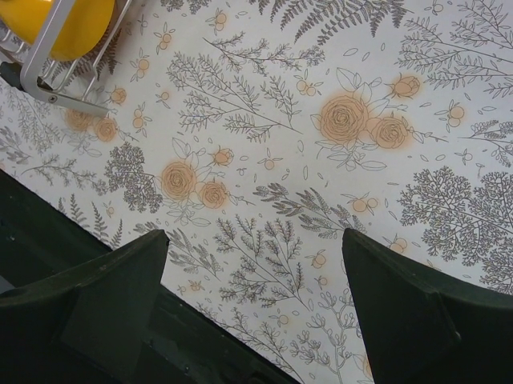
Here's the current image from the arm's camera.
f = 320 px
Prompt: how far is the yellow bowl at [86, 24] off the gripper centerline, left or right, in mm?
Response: Left: 144 millimeters

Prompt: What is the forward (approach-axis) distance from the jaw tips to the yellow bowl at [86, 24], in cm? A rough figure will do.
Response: 20 centimeters

